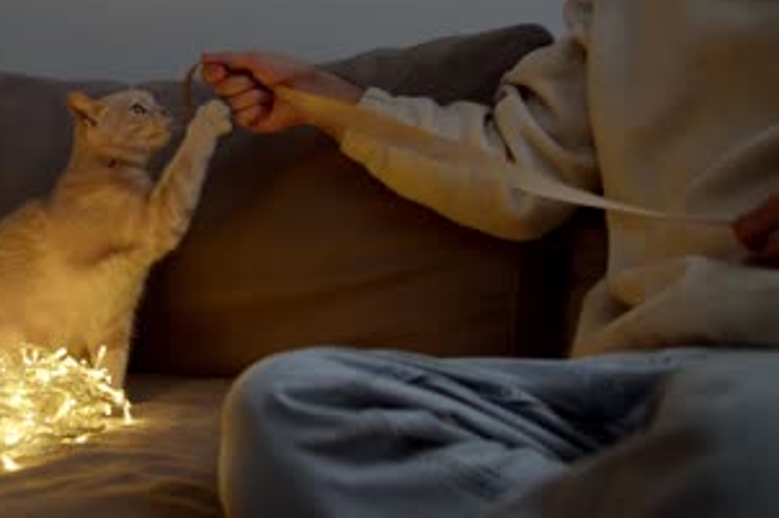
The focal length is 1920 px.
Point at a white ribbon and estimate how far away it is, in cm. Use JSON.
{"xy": [465, 155], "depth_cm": 195.6}
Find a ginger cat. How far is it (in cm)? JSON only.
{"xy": [91, 233], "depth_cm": 202.2}
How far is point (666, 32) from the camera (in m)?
1.893
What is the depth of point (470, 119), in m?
2.044
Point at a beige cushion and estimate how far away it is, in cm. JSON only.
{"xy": [259, 217], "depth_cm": 220.7}
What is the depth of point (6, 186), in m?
2.373
